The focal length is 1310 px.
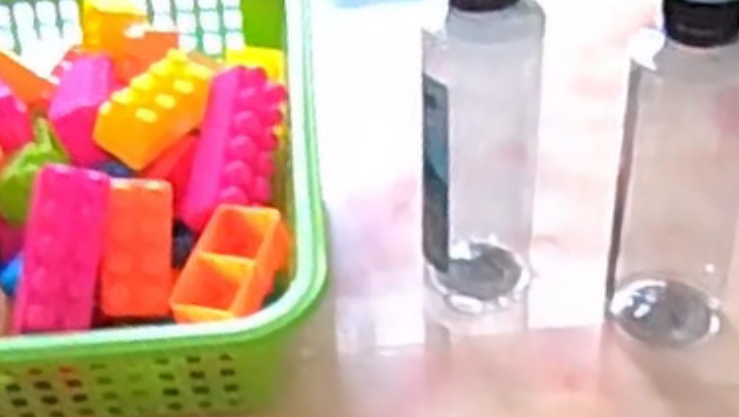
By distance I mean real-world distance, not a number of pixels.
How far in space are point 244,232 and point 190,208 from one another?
0.029 meters

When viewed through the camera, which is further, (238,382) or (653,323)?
(653,323)

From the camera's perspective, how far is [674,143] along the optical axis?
0.646 meters

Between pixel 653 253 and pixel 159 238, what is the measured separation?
0.799ft

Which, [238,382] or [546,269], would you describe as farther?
[546,269]

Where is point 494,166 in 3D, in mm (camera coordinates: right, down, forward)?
(56, -19, 590)

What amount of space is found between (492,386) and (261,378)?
105mm

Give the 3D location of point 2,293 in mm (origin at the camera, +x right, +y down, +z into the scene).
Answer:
(-162, 38, 568)

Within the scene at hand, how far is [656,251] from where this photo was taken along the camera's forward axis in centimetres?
64.9

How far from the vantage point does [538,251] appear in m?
0.678

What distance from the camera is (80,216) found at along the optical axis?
55.4 cm

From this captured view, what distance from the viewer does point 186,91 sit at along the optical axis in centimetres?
62.6

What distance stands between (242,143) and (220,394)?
0.395ft

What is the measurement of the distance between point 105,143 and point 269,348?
134mm

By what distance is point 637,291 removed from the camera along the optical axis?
2.061ft

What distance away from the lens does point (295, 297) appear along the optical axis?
1.743 ft

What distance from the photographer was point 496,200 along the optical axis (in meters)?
0.602

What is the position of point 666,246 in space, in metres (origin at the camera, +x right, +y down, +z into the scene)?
(0.144, 0.018, 0.646)

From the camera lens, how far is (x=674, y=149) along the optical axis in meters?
0.645

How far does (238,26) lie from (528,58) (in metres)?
0.231
